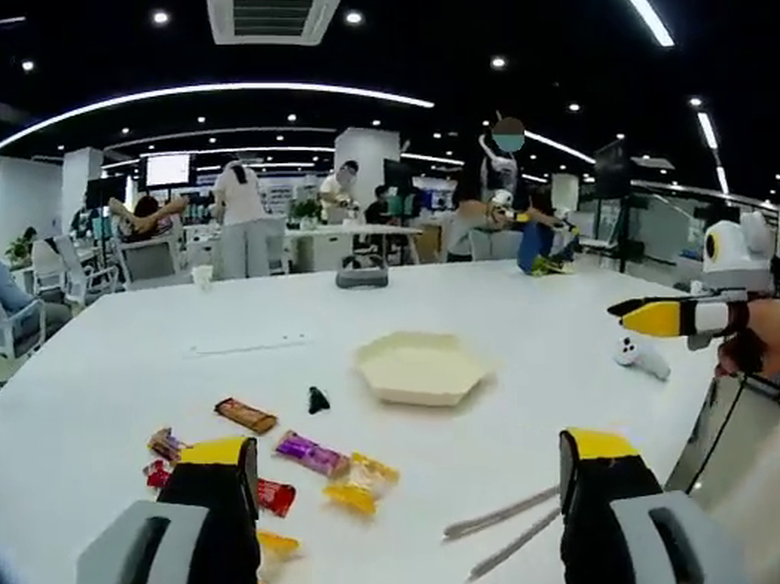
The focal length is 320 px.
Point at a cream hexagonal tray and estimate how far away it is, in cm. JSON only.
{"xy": [410, 367], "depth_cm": 49.6}
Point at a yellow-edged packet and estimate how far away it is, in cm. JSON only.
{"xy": [370, 479], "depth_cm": 25.2}
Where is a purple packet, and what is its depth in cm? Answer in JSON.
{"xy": [321, 459], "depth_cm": 27.7}
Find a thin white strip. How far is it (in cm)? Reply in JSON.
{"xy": [228, 85], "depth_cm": 274.8}
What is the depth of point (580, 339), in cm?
61.7
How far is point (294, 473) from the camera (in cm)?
26.9
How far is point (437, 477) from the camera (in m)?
0.278
